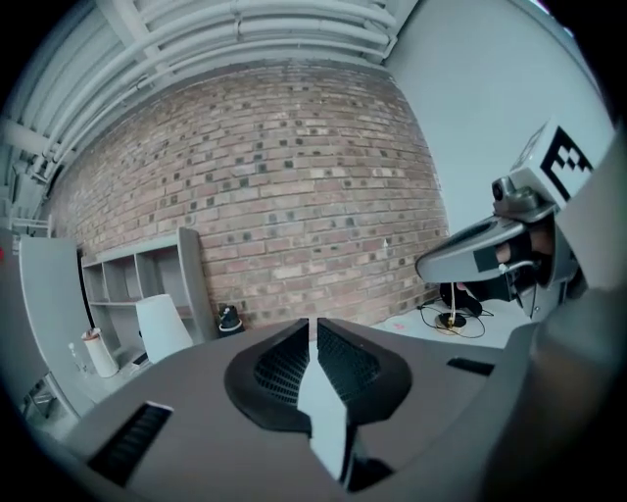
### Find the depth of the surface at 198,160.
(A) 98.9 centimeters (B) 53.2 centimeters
B

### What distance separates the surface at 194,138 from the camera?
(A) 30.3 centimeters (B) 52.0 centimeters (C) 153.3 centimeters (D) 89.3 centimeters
B

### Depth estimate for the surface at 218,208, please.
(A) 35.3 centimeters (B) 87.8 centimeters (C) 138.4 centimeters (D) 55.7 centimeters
D

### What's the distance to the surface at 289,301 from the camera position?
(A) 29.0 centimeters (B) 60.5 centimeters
B

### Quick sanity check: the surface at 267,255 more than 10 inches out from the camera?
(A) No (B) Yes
B

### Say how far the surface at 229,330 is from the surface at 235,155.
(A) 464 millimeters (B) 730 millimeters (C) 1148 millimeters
B

